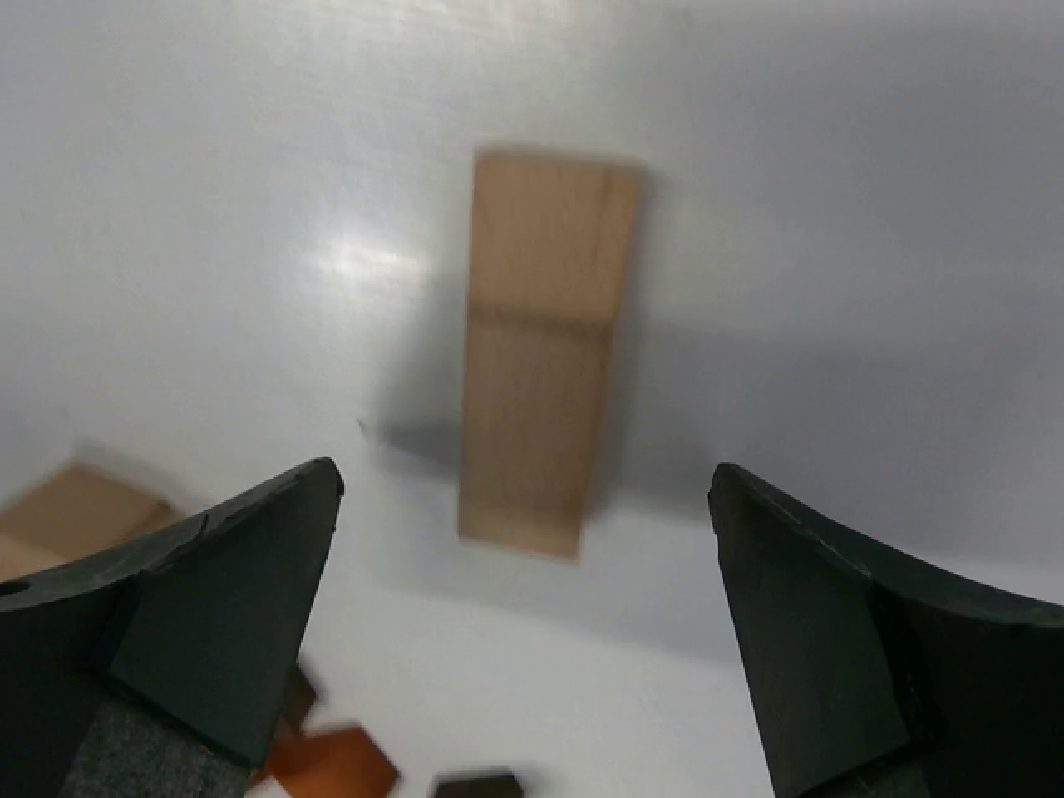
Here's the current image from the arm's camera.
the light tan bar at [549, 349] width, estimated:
30 mm.
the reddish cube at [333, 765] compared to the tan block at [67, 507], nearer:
The tan block.
